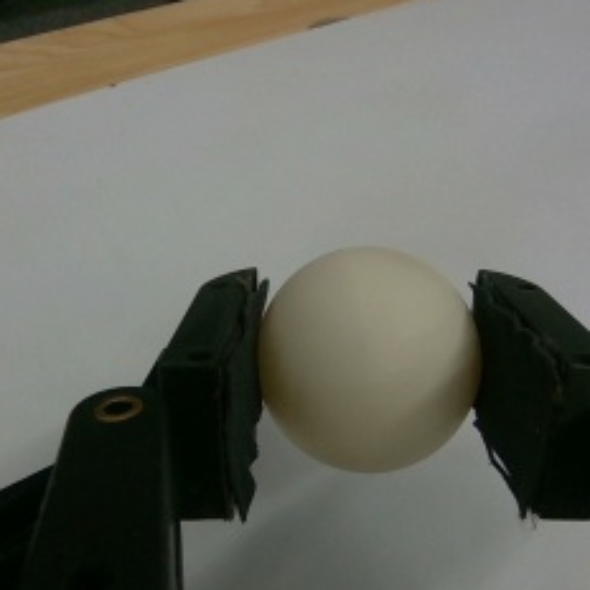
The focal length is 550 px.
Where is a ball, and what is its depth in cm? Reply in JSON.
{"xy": [370, 342], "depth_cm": 7.8}
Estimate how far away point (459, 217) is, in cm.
20.9
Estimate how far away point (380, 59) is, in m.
0.278
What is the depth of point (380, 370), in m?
0.078
